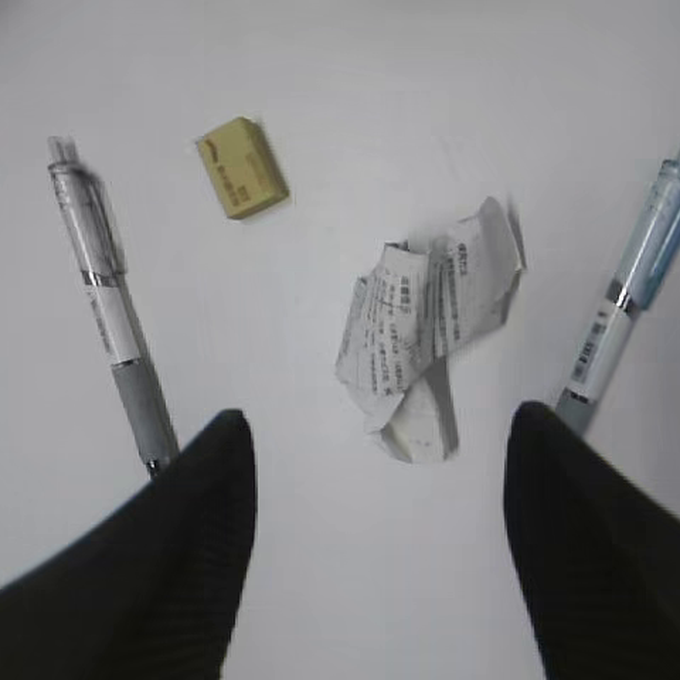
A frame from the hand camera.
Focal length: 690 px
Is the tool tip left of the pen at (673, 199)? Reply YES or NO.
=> YES
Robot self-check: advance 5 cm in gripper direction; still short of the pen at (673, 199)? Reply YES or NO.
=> YES
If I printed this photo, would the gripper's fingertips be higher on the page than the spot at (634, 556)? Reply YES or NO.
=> YES
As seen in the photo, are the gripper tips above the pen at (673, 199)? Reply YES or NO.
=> NO
